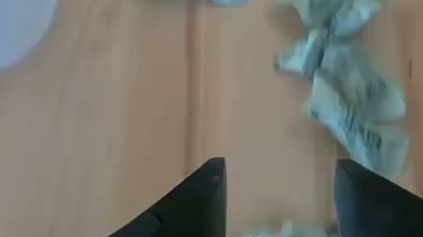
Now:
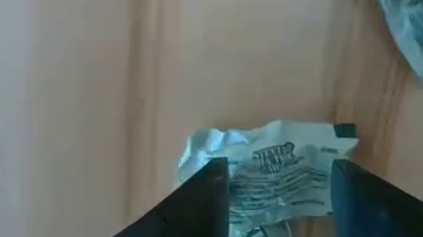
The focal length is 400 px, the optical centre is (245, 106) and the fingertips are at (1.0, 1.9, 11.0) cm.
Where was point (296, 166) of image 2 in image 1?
out of view
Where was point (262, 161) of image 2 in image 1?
out of view
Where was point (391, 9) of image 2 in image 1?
[351, 149]
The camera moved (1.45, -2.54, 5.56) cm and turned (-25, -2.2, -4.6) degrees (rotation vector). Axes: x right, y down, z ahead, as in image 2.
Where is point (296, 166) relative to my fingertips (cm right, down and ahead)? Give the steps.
Match in image 1: out of view, so can't triangulate
Estimated depth ≈ 11.2 cm
Right of the camera = (x − centre x) × depth ÷ focal length = (296 − 245) × 11.2 ÷ 400 = 1.4 cm
Down from the camera = (y − centre y) × depth ÷ focal length = (166 − 106) × 11.2 ÷ 400 = 1.7 cm
Offset = (right, down, depth) − fingertips = (1.4, 1.7, 11.2) − (1.0, 1.9, 11.0) = (0.4, -0.2, 0.2) cm
Between the fingers? yes
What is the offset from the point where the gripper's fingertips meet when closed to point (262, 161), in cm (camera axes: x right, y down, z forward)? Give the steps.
Match in image 1: out of view, so can't triangulate
Estimated depth ≈ 11.1 cm
Right of the camera = (x − centre x) × depth ÷ focal length = (262 − 245) × 11.1 ÷ 400 = 0.5 cm
Down from the camera = (y − centre y) × depth ÷ focal length = (161 − 106) × 11.1 ÷ 400 = 1.5 cm
Offset = (right, down, depth) − fingertips = (0.5, 1.5, 11.1) − (1.0, 1.9, 11.0) = (-0.5, -0.4, 0.1) cm
Between the fingers? yes
